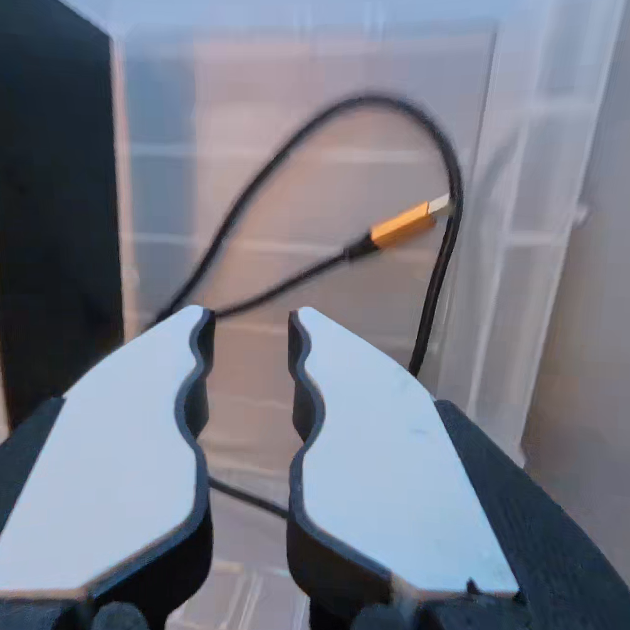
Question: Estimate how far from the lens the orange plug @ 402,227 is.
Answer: 18.4cm

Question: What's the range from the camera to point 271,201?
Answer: 19.7cm

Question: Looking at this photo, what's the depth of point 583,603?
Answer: 6.5cm

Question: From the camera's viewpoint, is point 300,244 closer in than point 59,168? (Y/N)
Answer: N

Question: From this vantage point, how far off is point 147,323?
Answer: 21.5cm

